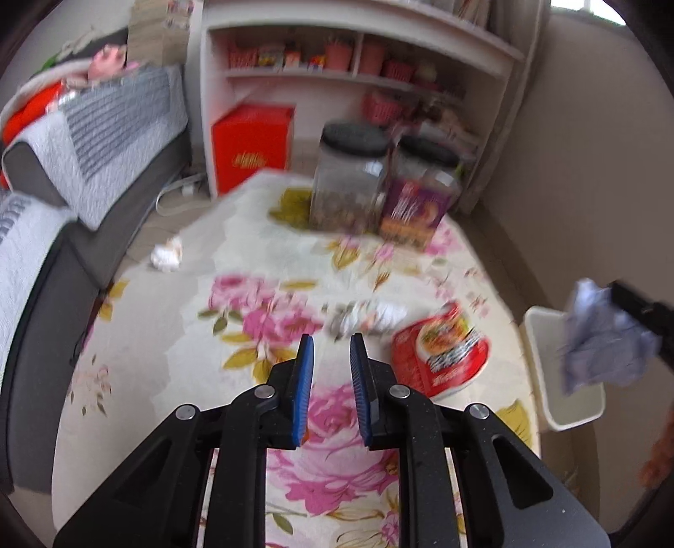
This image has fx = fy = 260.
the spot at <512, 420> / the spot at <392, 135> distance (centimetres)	89.9
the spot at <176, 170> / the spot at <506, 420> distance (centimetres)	124.1
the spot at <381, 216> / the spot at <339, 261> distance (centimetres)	9.7
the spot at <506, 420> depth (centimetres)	23.1
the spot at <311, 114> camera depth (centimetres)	100.5
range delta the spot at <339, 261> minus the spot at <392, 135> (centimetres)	-44.2
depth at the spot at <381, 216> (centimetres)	38.2
